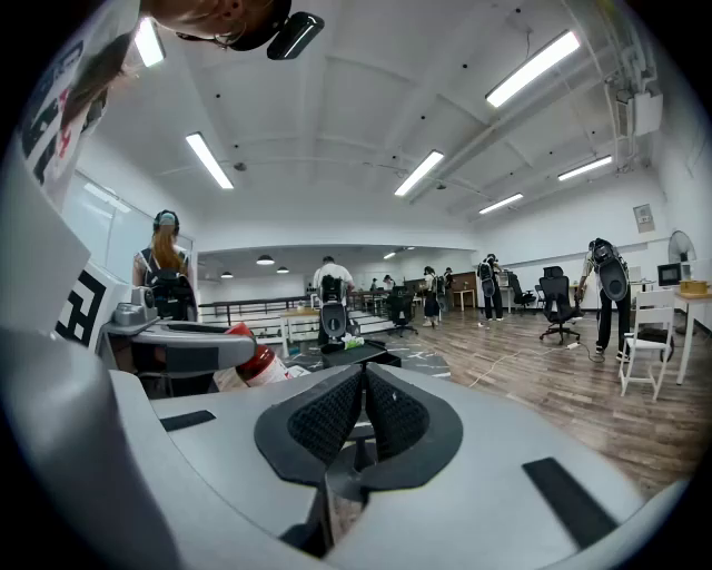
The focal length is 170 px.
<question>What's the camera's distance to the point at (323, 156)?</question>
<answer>Roughly 2.86 meters from the viewpoint.</answer>
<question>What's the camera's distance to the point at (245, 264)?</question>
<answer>Roughly 4.83 meters from the viewpoint.</answer>
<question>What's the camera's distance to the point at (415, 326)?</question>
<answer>Roughly 4.27 meters from the viewpoint.</answer>
